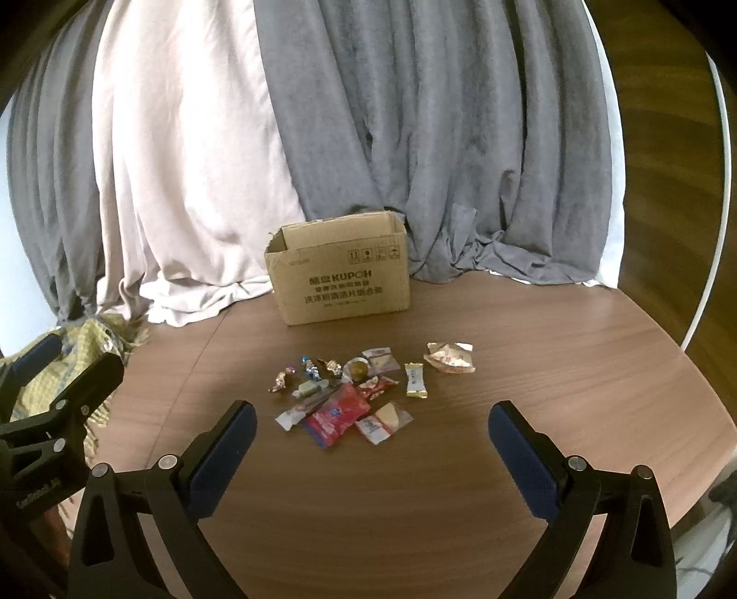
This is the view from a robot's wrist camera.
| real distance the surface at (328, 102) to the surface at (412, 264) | 0.358 meters |
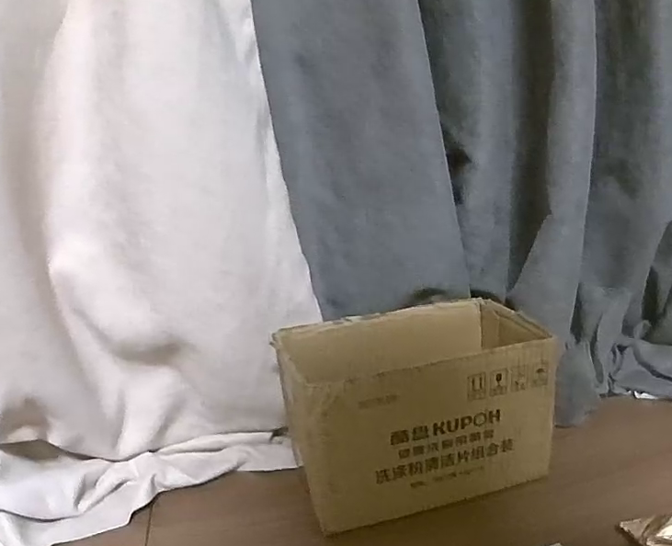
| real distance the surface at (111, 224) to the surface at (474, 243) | 0.358 meters |
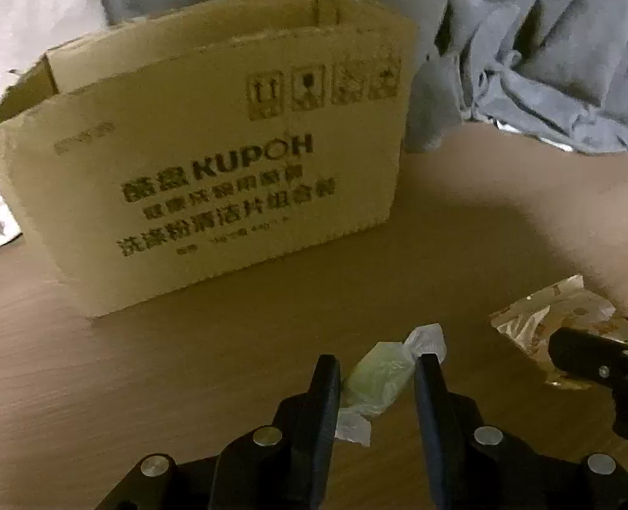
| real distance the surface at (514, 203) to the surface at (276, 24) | 0.253 meters |
